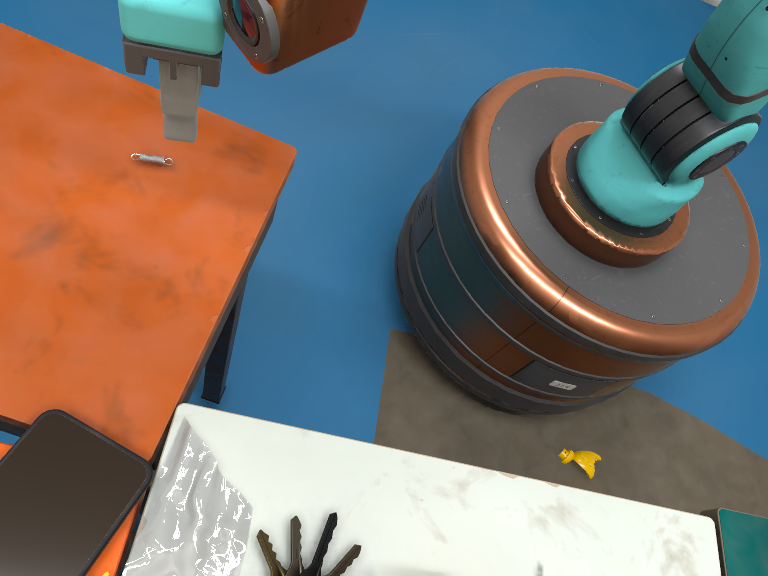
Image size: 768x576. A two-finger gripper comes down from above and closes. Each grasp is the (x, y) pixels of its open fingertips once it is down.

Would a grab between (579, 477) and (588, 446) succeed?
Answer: Yes

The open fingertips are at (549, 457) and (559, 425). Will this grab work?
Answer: No

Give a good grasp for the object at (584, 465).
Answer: [[564, 443], [591, 479]]

